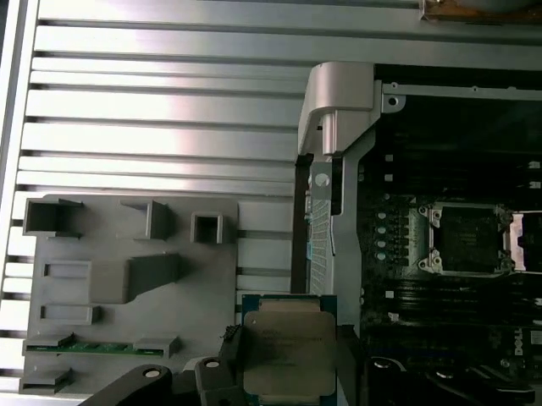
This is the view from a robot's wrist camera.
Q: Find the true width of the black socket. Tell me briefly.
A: Something like 2.4 inches.
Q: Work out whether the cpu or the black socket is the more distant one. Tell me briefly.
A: The black socket is further away.
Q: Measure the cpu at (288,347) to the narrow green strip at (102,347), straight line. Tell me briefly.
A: approx 10.4 inches
